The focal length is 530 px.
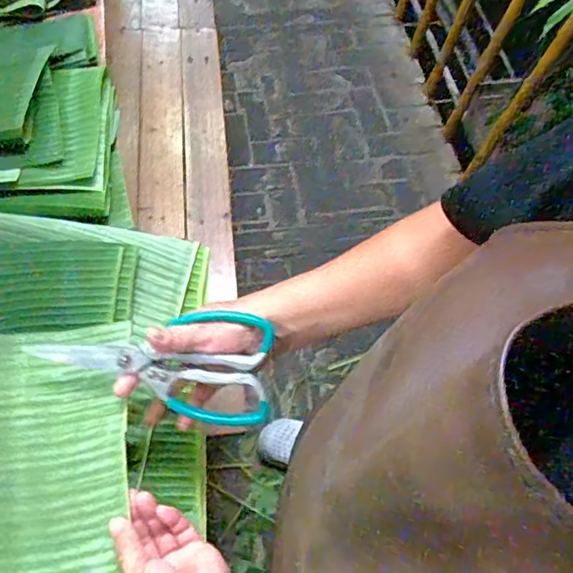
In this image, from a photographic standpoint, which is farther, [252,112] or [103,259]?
[252,112]

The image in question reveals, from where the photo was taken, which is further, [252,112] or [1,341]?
[252,112]

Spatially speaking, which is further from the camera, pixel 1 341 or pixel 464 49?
pixel 464 49

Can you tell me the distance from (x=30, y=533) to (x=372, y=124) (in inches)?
57.94

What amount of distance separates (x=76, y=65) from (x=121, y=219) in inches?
9.40

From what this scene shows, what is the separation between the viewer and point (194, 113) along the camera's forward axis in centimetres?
109.8

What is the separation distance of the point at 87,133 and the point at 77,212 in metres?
0.101

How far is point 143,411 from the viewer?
0.557m

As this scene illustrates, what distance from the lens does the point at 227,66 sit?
170.8cm

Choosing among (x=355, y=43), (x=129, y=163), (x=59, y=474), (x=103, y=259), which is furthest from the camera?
(x=355, y=43)

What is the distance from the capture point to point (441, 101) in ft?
5.570

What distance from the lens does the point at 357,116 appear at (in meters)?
1.642

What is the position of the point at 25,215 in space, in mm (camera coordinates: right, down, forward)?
(-306, -84, 584)

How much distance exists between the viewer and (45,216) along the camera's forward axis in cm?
58.9

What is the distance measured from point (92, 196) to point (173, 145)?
484mm

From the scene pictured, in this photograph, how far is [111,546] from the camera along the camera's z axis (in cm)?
45.0

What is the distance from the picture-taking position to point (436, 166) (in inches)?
63.82

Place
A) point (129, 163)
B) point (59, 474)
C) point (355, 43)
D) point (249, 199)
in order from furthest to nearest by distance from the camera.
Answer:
point (355, 43)
point (249, 199)
point (129, 163)
point (59, 474)

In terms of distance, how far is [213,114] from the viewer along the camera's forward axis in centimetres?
113.6

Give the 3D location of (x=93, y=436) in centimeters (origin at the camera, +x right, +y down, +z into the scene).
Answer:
(-17.0, 12.9, 46.6)

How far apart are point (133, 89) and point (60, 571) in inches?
35.14

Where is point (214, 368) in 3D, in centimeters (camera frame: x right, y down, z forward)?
(-6.3, 6.8, 45.9)

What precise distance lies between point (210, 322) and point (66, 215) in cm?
26.8
